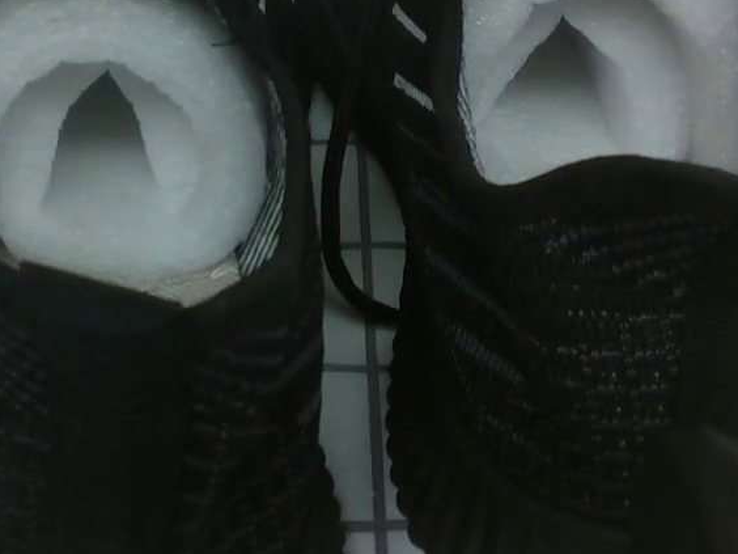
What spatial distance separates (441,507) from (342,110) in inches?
4.74

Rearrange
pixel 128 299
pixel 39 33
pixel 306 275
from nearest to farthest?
pixel 128 299
pixel 306 275
pixel 39 33

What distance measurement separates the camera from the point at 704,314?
175 millimetres

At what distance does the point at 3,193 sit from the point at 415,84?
0.086m

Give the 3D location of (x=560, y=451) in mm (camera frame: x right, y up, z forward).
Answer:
(30, -28, 194)

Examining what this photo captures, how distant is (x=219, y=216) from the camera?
0.243 m

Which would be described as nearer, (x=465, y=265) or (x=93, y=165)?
(x=465, y=265)

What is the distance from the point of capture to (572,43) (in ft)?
0.852

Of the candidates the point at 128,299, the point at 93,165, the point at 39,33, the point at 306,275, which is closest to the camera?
the point at 128,299

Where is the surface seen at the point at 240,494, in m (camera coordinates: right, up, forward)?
(-0.019, -0.033, 0.177)

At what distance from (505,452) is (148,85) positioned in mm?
100

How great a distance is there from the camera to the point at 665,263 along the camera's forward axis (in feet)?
0.566

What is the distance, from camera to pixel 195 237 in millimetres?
246

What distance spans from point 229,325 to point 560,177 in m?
0.054

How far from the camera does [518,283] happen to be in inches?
7.39

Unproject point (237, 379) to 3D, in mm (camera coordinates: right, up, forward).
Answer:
(-18, -14, 158)

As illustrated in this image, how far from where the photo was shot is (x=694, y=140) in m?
0.255

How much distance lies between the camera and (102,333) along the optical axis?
145mm

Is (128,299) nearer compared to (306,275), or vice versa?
(128,299)

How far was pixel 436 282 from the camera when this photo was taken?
8.50 inches

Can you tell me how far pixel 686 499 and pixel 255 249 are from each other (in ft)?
0.495

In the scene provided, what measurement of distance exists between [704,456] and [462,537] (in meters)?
0.108
